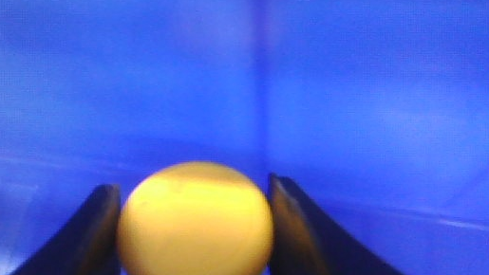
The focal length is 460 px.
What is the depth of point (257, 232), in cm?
9.6
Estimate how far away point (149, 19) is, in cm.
9.7
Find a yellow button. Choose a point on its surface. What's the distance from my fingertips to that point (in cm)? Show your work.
Where the fingertips would meet: pixel (194, 216), depth ≈ 11.7 cm
Yellow button: pixel (195, 237), depth ≈ 9.4 cm
Ahead = object depth − fingertip depth = 9.4 − 11.7 = -2.3 cm
Right of the fingertips ≈ 0.0 cm
Down from the fingertips ≈ -0.2 cm
Total distance = √(ahead² + right² + down²) = √((-2.3)² + 0.0² + (-0.2)²) = 2.3 cm
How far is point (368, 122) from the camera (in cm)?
11.7
